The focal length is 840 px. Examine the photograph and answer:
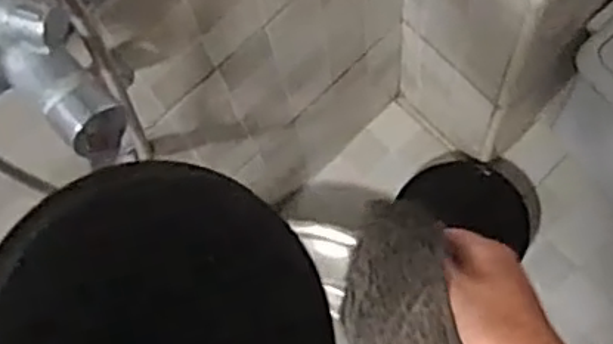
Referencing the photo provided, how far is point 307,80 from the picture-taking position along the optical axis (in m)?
1.137

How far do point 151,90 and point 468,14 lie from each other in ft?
1.333

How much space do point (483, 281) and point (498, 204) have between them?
96.5 cm

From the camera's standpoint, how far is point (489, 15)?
100.0cm

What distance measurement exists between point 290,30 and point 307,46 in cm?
6.8

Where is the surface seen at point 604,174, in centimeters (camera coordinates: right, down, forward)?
(51.6, 0.5, 142.3)

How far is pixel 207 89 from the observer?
0.961 metres

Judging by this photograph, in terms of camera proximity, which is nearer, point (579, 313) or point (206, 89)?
point (206, 89)

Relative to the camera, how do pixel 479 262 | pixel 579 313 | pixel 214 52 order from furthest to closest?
pixel 579 313 > pixel 214 52 > pixel 479 262

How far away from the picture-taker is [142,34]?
780 mm

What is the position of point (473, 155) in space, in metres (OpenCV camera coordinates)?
(0.286, -0.028, 1.421)

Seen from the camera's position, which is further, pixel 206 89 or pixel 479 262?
pixel 206 89

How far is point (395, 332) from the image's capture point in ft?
1.657

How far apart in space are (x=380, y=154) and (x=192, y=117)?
56.5 cm

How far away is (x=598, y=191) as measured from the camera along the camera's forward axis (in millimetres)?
1433

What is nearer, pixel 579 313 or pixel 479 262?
pixel 479 262

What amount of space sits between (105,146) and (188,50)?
0.276 m

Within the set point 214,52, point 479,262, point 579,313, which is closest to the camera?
point 479,262

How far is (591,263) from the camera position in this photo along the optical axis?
1452 mm

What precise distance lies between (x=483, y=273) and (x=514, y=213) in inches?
38.42

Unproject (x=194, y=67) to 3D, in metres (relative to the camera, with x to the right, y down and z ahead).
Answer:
(-0.115, -0.109, 0.896)

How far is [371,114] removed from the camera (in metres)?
1.453

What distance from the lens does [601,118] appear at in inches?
54.89
